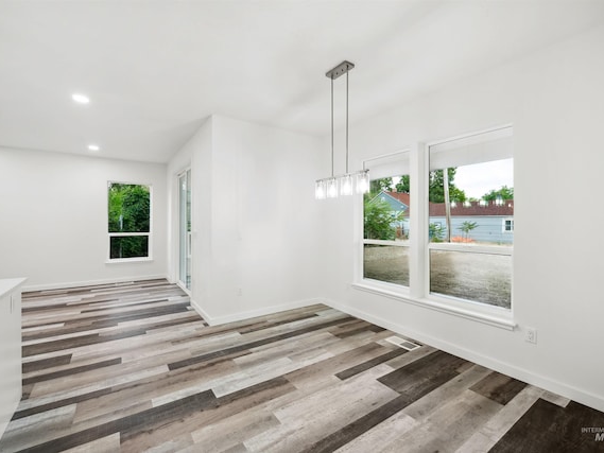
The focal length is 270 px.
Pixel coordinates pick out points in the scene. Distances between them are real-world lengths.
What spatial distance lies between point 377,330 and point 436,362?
2.79 feet

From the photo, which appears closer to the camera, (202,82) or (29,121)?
(202,82)

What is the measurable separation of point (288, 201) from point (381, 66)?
7.46 ft

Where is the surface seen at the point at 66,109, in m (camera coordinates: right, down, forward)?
(-2.95, -1.46, 3.30)

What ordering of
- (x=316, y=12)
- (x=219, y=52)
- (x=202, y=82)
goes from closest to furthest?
1. (x=316, y=12)
2. (x=219, y=52)
3. (x=202, y=82)

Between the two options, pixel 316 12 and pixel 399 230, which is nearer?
pixel 316 12

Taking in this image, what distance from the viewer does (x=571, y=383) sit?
7.21 ft

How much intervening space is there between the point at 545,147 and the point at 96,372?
4383 millimetres

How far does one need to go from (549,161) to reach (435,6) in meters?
1.54

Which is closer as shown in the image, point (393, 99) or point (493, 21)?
point (493, 21)

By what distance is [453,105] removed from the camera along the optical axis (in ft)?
9.52

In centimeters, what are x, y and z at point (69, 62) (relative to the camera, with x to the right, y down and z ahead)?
(-207, -146, 234)

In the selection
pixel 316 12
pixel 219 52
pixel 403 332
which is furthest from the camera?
pixel 403 332

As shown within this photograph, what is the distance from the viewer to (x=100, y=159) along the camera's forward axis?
5.70 metres

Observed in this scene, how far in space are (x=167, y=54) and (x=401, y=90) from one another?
2.34 m

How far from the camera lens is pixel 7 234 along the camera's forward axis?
4890mm

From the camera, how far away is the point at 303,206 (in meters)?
4.45

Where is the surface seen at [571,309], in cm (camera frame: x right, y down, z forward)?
(210, 65, 220)

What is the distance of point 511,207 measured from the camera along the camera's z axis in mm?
2632

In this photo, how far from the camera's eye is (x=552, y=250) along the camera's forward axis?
7.53 ft

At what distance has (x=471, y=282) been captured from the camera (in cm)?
295

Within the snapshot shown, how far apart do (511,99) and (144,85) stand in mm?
3540

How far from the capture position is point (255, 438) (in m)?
1.72
